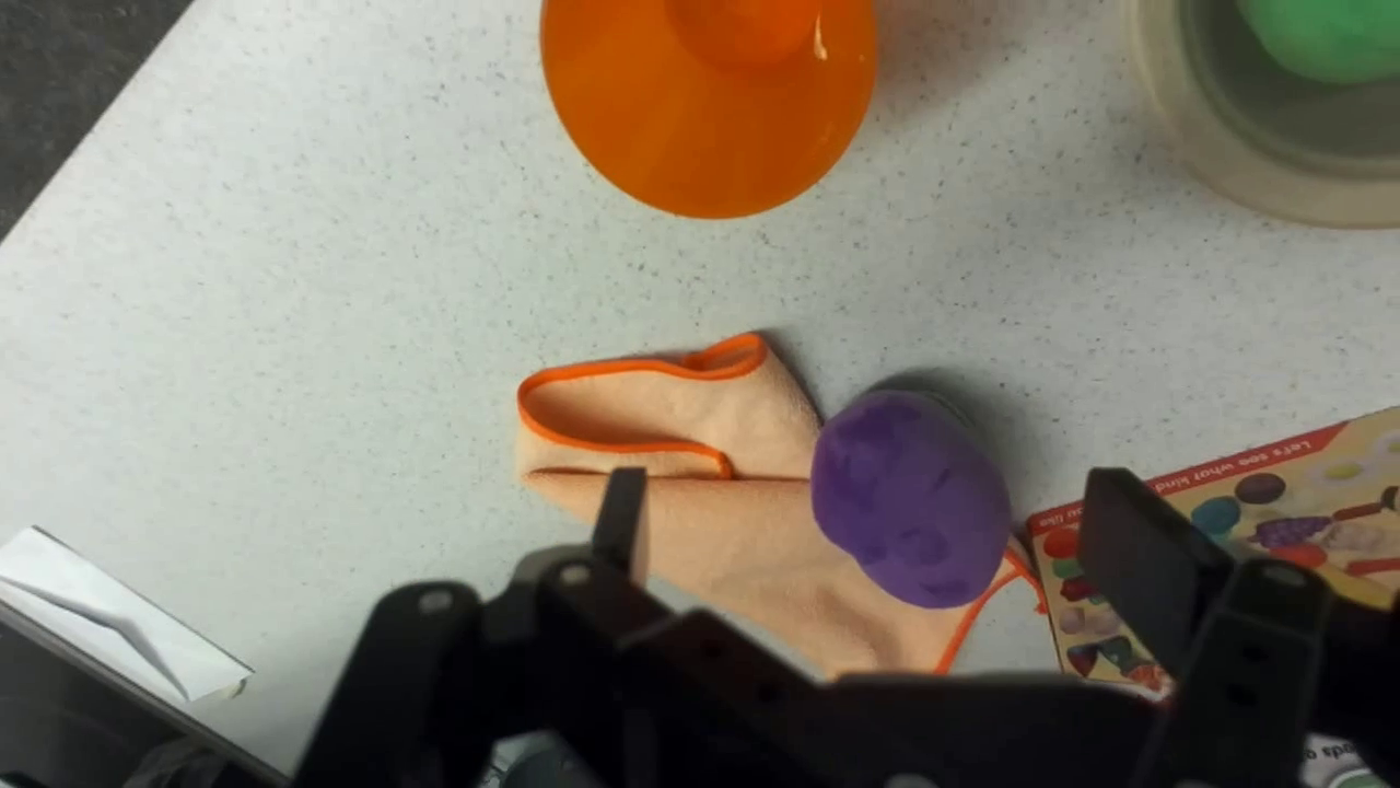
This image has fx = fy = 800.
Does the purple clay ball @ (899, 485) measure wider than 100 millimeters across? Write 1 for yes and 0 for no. 0
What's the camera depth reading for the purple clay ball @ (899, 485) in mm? About 276 millimeters from the camera.
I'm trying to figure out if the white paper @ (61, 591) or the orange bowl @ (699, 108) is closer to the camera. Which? The orange bowl is closest.
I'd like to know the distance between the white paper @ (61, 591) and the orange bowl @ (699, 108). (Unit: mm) That's roughly 553 millimeters.
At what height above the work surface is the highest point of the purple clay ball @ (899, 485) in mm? It reaches 73 millimeters.
